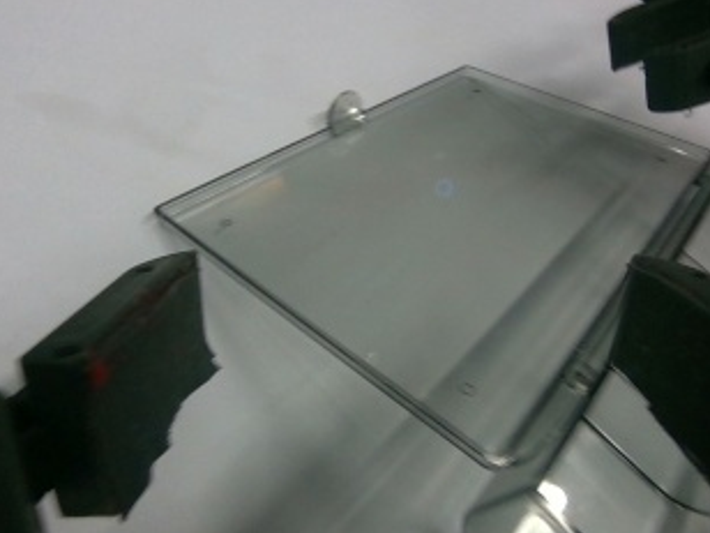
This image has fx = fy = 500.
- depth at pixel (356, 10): 27cm.
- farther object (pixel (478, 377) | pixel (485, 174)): Pixel (485, 174).
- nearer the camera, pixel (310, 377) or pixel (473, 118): Pixel (310, 377).
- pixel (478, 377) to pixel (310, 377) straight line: 6cm.
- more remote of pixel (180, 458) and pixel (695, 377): Pixel (180, 458).
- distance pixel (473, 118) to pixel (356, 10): 9cm.
